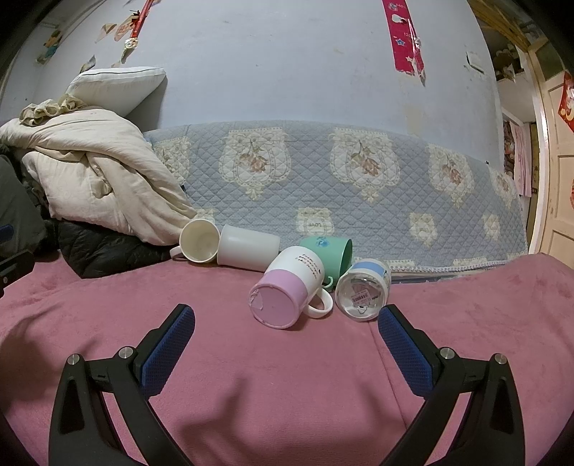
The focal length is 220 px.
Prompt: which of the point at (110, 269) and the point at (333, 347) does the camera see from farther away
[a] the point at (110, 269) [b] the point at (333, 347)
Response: a

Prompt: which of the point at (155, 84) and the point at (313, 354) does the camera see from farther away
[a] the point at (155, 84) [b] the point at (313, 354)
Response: a

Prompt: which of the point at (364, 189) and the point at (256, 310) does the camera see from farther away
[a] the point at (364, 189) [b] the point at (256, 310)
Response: a

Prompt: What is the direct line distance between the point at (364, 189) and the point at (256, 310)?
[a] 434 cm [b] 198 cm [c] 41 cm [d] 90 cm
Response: c

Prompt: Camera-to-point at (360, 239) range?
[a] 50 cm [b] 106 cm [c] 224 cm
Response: a

